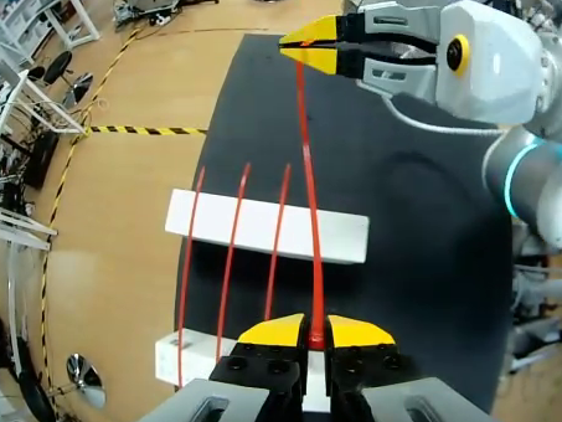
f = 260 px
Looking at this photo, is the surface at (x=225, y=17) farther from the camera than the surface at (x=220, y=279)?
Yes.
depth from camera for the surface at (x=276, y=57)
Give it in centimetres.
54.2
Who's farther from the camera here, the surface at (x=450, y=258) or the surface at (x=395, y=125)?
surface at (x=395, y=125)
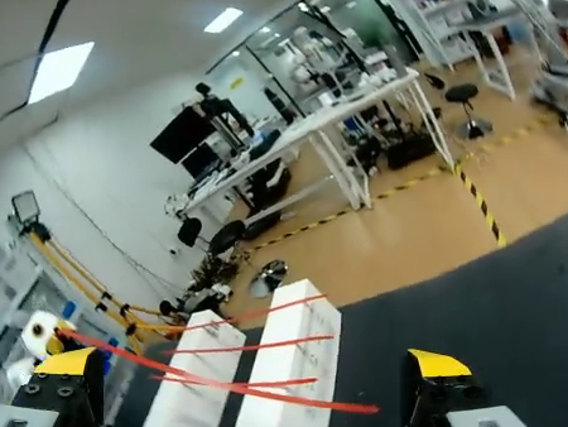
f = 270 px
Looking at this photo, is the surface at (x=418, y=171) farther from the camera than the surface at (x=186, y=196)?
No.
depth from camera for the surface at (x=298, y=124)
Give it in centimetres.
200.8
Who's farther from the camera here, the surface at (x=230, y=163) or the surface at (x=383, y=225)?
surface at (x=230, y=163)
